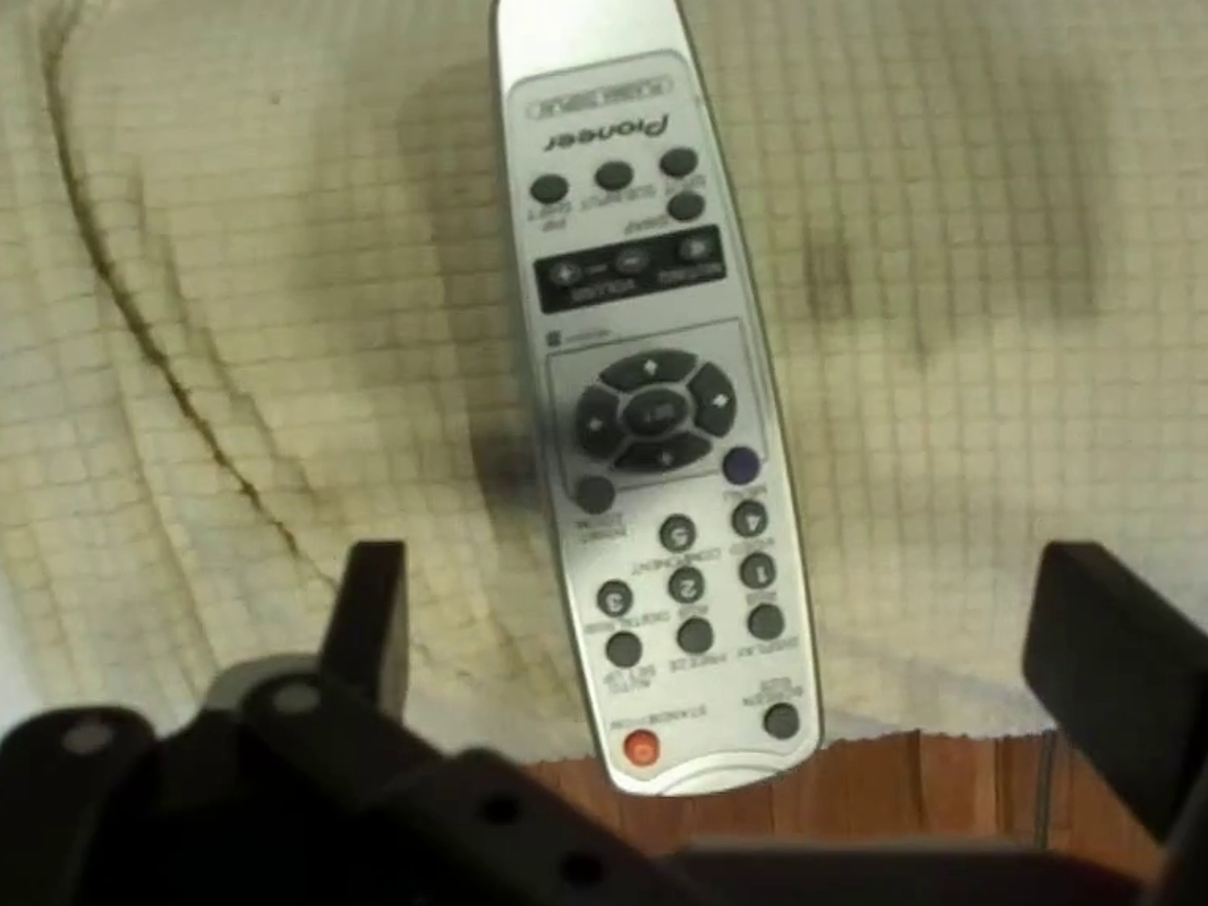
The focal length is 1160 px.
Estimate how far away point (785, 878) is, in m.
0.092
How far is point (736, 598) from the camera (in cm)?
22.3
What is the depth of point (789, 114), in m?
0.239
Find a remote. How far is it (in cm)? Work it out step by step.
Pixel: (644, 337)
Opposite edges: (525, 384), (762, 337)
Apparent span = √((762 - 525)² + (384 - 337)²) = 242 px
True span ≈ 4.5 cm
Distance from the camera = focal length × true span / apparent span = 1160 × 4.5 / 242 = 21.6 cm
